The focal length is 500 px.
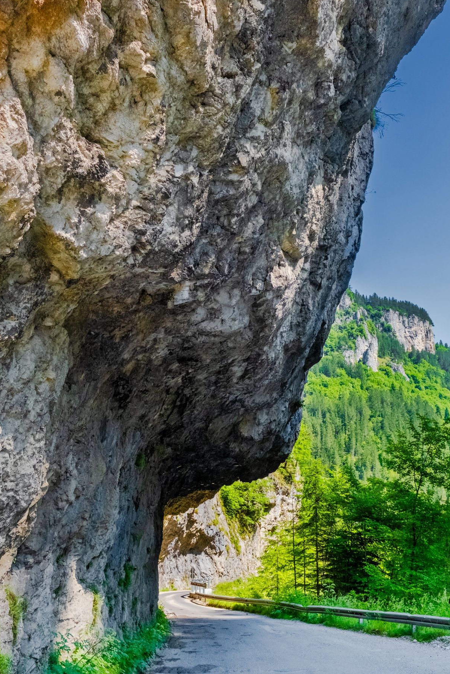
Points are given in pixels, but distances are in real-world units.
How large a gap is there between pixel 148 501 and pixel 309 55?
1097 cm

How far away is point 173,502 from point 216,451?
5701 mm

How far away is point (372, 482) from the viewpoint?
17549mm

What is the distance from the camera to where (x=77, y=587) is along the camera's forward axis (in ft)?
25.0

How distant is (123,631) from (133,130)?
29.9ft

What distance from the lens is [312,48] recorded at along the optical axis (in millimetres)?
7256

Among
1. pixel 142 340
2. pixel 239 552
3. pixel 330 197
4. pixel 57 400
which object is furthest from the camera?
pixel 239 552

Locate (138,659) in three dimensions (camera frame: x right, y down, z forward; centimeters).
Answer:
(-149, 552, 841)

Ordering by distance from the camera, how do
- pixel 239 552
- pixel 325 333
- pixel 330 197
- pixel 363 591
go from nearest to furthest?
pixel 330 197
pixel 325 333
pixel 363 591
pixel 239 552

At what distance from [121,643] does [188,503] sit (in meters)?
12.6

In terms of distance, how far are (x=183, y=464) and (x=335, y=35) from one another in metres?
11.5

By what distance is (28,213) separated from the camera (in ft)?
14.6

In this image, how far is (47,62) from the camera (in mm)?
4352

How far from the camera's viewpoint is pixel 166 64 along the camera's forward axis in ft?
17.5

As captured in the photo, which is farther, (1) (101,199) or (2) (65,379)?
(2) (65,379)

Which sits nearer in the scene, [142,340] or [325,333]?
[142,340]

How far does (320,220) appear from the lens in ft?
33.3

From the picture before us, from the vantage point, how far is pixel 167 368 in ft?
31.5

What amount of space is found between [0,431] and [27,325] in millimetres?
1136

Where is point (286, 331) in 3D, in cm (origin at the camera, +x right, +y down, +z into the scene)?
(136, -11, 1099)

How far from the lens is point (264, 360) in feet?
35.3

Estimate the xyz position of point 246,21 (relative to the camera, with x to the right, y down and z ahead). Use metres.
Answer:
(0.26, -3.82, 6.06)

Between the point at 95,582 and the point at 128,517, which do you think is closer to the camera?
the point at 95,582
